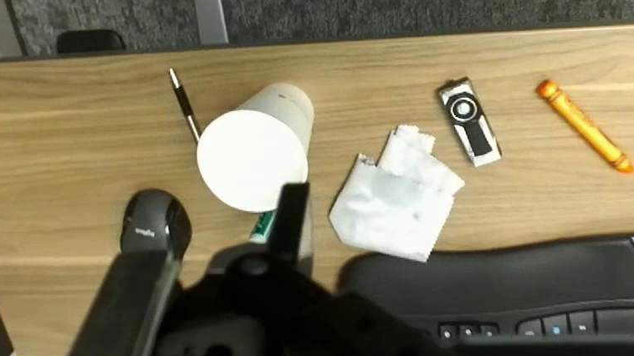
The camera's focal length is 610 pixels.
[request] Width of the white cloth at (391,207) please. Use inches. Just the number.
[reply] 4.0
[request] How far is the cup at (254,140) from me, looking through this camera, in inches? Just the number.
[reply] 18.7
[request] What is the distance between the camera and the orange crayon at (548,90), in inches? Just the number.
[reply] 20.9
